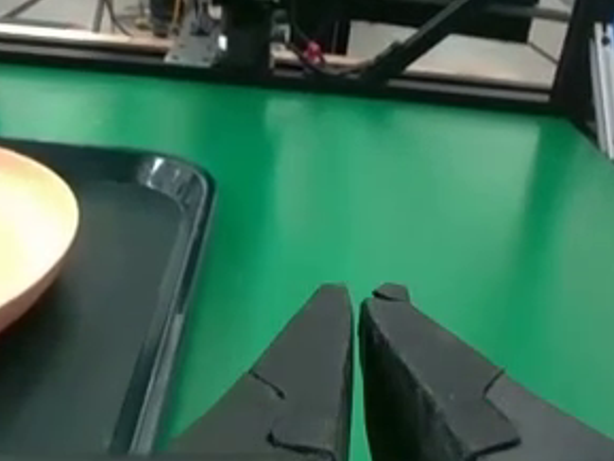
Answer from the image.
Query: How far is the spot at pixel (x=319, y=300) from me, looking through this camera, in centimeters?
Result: 9.7 cm.
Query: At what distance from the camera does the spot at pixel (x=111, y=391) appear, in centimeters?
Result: 33.2 cm.
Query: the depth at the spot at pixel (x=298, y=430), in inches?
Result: 2.5 in.
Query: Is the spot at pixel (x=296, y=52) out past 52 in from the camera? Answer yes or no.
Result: No.
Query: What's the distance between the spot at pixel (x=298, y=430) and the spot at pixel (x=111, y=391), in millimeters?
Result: 291 mm.
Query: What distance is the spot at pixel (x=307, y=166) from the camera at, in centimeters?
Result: 61.5 cm.
